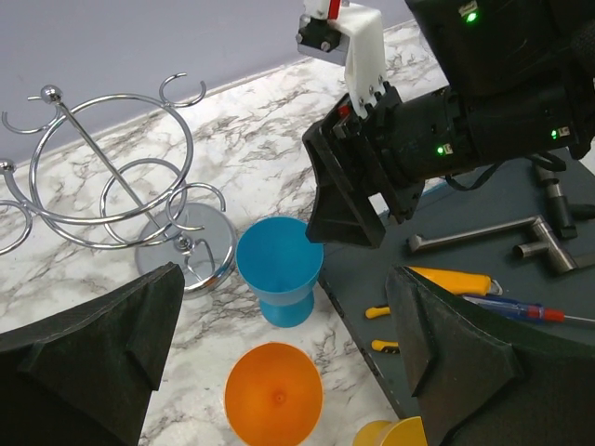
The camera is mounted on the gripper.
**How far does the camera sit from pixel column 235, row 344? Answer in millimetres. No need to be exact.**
476 millimetres

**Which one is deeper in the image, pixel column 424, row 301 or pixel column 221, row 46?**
pixel column 221, row 46

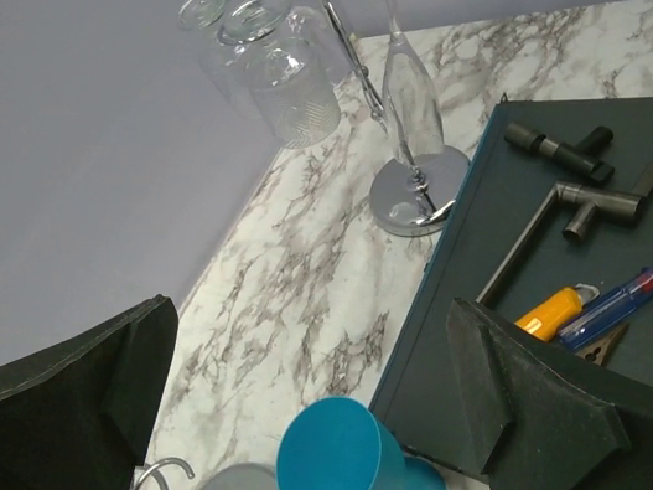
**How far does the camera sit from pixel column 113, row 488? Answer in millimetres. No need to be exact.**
112 millimetres

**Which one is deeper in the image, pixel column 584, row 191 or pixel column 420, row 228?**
pixel column 420, row 228

